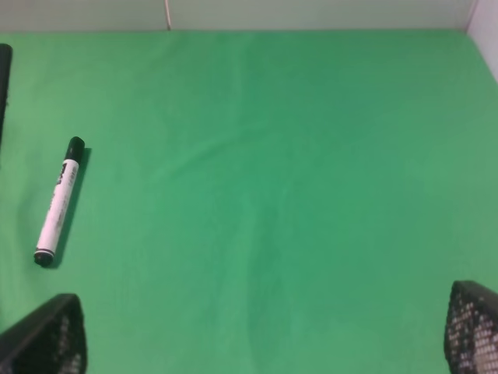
Please report the distance between the fingertips and the pen. Give it in m. Round it.
0.36 metres
